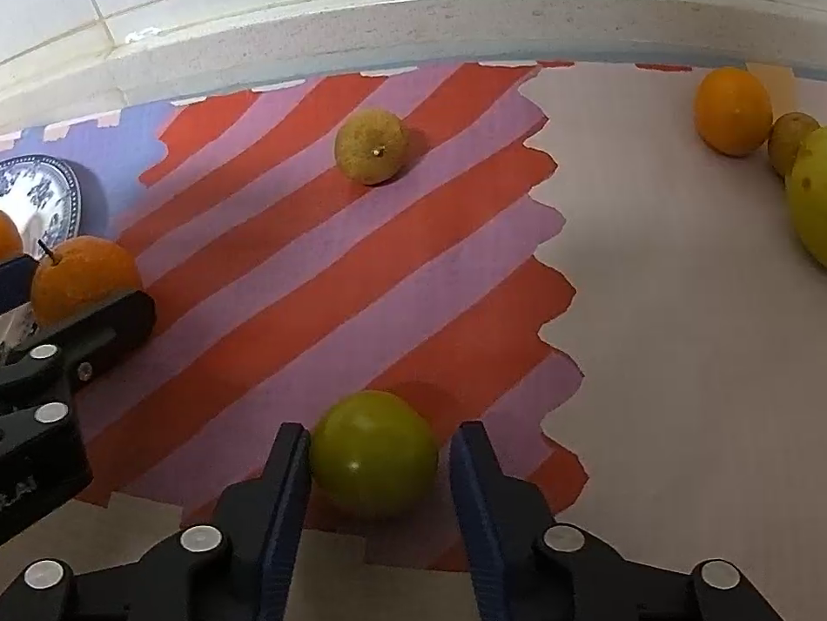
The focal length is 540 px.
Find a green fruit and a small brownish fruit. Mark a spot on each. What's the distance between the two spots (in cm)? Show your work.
Green fruit: at (374, 455), depth ≈ 11.1 cm
Small brownish fruit: at (370, 144), depth ≈ 17.8 cm
Gap across the image ≈ 8.5 cm
Depth gap = 17.8 - 11.1 = 6.7 cm
Total distance = sqrt(gap across the image^2 + depth gap^2) = sqrt(8.5^2 + 6.7^2) = 10.8 cm
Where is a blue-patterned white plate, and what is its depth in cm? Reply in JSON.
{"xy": [36, 187], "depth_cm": 23.4}
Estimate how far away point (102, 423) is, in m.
0.15
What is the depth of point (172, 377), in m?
0.16
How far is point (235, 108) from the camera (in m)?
0.23
